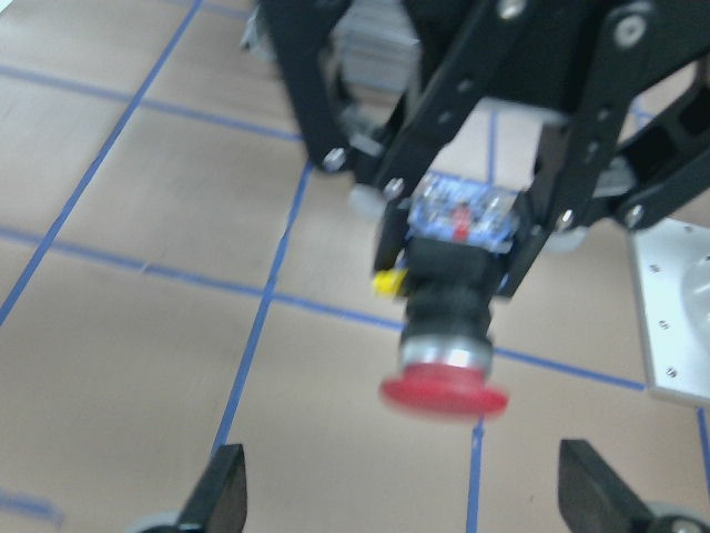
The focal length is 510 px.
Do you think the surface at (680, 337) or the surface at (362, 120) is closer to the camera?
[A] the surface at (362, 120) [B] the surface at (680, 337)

A

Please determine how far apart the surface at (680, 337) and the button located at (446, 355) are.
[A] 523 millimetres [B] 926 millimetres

A

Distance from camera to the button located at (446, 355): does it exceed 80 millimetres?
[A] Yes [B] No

A

